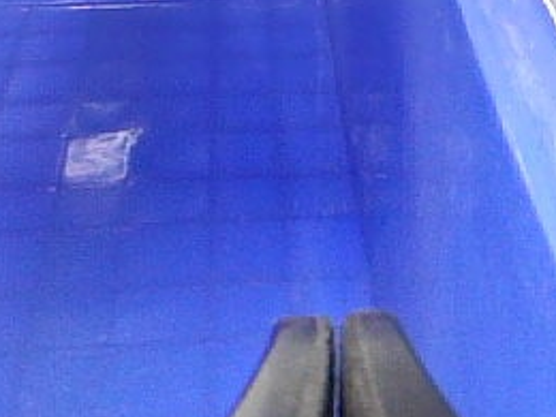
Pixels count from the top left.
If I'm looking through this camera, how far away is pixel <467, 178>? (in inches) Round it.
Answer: roughly 8 inches
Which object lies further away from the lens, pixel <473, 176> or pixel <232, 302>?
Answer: pixel <232, 302>
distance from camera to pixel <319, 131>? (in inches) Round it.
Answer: roughly 18 inches
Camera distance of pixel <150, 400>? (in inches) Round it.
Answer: roughly 14 inches
